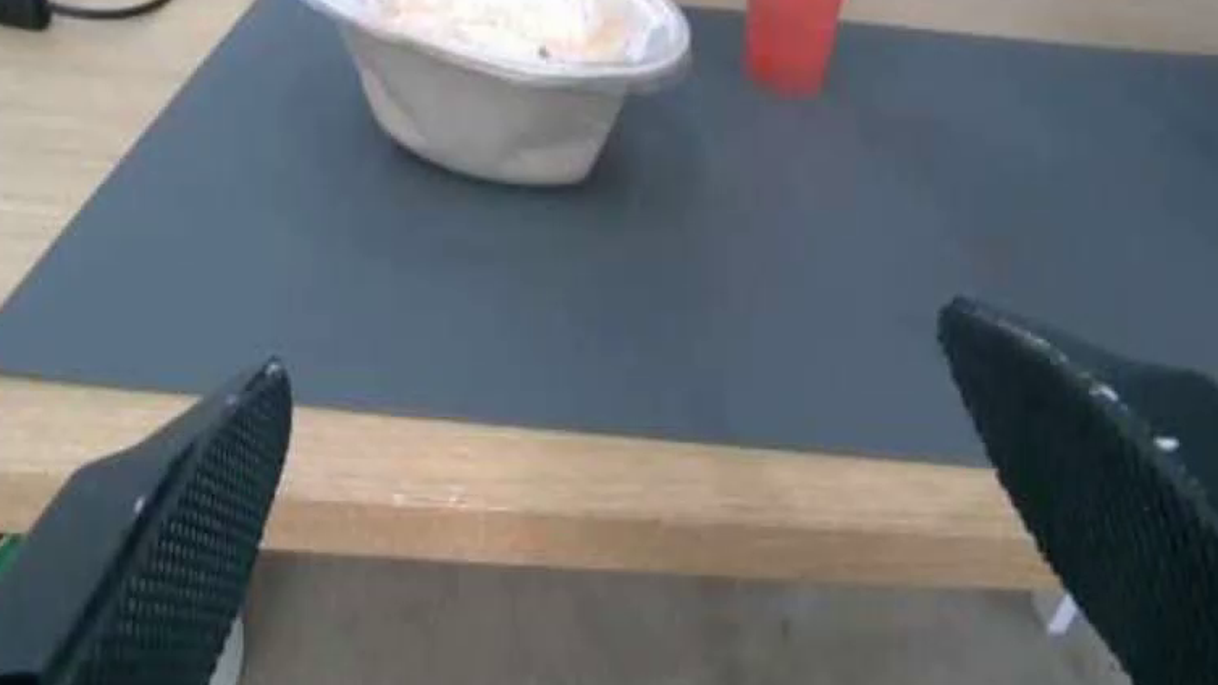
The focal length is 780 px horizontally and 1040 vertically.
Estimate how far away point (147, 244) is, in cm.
35.5
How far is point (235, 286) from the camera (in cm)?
33.8
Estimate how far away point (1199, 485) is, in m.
0.075
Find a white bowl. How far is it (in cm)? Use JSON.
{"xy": [538, 67], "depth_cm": 34.4}
